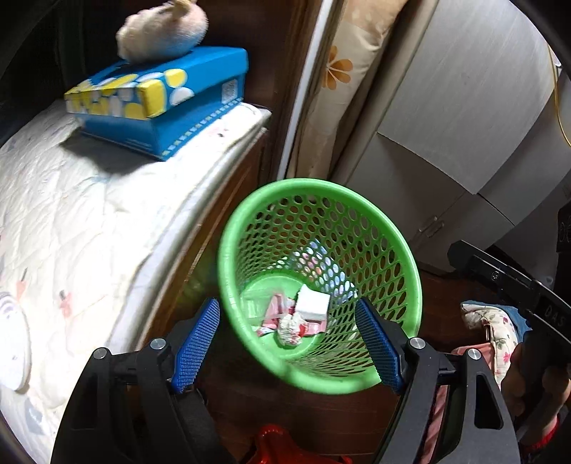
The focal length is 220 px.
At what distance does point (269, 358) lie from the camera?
0.546 feet

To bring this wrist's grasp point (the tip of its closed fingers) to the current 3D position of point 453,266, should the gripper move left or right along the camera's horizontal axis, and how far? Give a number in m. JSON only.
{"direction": "right", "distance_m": 0.112}

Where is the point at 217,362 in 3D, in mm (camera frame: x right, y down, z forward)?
(-210, 373, 594)

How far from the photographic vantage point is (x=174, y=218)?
0.540 ft

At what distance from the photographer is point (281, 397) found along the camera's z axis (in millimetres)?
572

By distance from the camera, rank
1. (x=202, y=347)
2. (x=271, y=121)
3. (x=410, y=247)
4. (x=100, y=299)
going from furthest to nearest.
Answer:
(x=410, y=247)
(x=271, y=121)
(x=100, y=299)
(x=202, y=347)

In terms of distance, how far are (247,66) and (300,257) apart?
1.146ft

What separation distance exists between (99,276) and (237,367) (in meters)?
0.601

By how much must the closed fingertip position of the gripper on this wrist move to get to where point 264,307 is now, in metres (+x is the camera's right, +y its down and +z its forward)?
(-0.040, 0.092, 0.292)

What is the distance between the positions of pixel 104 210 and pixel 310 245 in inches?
13.04

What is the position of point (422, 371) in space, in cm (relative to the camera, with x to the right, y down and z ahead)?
(4.7, 4.4, 5.4)

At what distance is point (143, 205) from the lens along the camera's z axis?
0.520 feet

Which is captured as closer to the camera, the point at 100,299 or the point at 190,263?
the point at 100,299

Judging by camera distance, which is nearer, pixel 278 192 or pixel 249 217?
pixel 249 217

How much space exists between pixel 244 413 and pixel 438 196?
896mm

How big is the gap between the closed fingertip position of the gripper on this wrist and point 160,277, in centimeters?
9.7

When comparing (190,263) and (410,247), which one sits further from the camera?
(410,247)

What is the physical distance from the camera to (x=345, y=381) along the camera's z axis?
176 mm

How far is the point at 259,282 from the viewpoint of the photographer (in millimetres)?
447

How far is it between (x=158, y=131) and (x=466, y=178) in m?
0.689

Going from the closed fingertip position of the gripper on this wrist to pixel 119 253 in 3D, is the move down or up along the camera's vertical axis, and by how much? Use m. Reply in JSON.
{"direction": "up", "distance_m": 0.026}

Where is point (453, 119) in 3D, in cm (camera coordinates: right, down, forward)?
(39.4, -29.0, 33.9)

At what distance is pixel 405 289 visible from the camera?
279 mm

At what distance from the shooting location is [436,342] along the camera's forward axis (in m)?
0.745

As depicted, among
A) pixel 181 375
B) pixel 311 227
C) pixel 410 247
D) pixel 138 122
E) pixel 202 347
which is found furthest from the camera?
pixel 410 247

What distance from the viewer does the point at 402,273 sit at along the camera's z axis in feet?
0.957

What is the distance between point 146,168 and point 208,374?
0.628m
